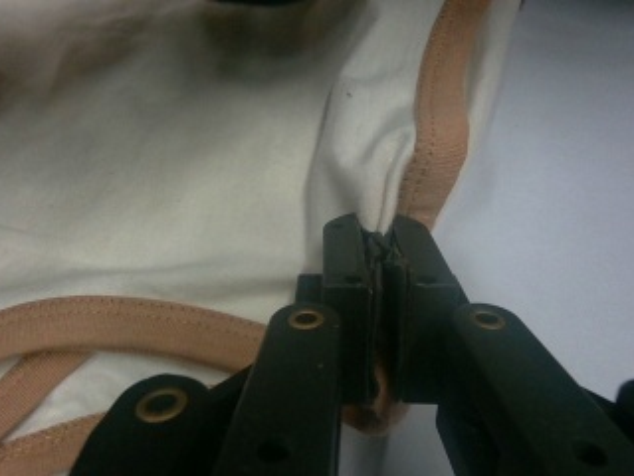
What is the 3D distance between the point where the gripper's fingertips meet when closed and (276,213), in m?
0.028

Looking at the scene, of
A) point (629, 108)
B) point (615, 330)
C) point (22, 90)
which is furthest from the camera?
point (22, 90)

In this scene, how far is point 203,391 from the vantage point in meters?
0.061

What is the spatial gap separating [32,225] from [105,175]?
2.5cm

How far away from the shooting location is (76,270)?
0.113m

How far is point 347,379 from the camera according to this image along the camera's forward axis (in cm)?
7.9

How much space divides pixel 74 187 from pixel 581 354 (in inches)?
5.78

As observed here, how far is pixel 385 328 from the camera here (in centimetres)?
8.7

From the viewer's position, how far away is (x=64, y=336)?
0.099 metres

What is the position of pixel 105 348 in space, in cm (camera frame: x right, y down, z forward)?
(-4.8, 2.5, 9.9)

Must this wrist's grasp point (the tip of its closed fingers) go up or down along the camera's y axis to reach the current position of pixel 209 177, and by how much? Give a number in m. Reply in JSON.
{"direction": "up", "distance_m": 0.025}

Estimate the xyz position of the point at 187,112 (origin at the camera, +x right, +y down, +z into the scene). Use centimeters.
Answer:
(-4.3, -4.2, 14.4)

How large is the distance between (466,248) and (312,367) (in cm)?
5.3

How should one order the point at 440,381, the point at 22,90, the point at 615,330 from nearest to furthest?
the point at 440,381, the point at 615,330, the point at 22,90

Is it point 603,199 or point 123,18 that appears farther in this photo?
point 123,18

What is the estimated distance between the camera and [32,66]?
15.4 cm

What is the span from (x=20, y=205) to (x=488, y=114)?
5.42 inches

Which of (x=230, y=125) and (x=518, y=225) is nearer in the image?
(x=518, y=225)

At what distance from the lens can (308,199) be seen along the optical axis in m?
0.118

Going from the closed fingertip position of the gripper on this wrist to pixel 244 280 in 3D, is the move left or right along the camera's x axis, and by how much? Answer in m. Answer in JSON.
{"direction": "left", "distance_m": 0.031}

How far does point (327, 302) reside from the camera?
0.079 m

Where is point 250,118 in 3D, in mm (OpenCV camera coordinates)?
(-21, -38, 139)

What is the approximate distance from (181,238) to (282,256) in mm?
28

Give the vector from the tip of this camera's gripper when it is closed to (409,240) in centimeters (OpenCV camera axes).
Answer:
(0.6, -0.7, -2.2)

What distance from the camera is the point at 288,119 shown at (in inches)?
5.34

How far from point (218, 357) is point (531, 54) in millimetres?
130

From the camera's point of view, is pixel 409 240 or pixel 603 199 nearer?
pixel 409 240
